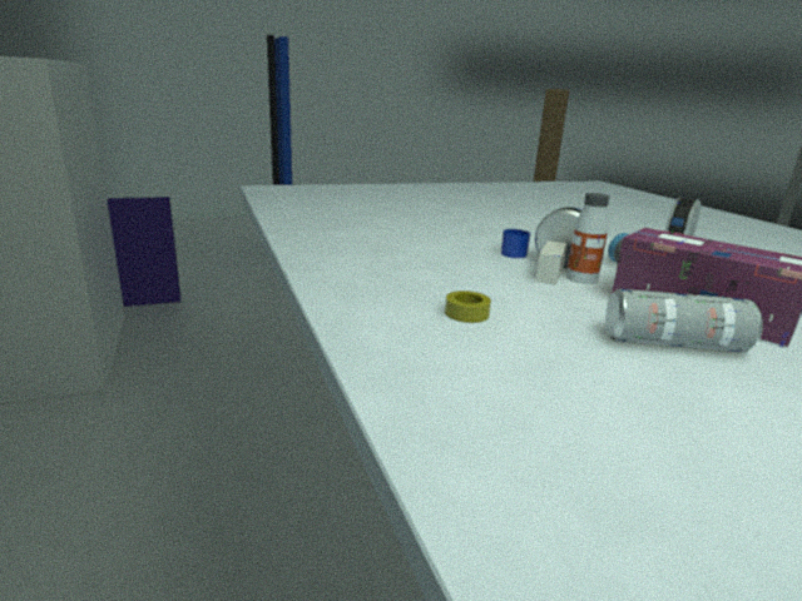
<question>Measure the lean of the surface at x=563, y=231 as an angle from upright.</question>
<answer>0 degrees.</answer>
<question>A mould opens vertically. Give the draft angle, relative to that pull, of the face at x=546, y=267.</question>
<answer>0 degrees.</answer>
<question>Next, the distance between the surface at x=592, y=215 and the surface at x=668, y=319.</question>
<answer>8.3 inches.</answer>
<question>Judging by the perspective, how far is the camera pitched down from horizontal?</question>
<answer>22 degrees.</answer>
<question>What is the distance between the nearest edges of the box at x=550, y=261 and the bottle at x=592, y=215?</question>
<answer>0.3 inches.</answer>
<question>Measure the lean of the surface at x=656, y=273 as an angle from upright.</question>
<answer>0 degrees.</answer>
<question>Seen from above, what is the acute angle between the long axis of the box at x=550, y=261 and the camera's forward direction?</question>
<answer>21 degrees.</answer>
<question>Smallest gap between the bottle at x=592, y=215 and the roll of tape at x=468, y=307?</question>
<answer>7.1 inches.</answer>
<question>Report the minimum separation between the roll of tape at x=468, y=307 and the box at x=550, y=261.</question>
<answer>5.4 inches.</answer>
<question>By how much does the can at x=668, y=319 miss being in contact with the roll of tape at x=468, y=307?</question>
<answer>4.8 inches.</answer>
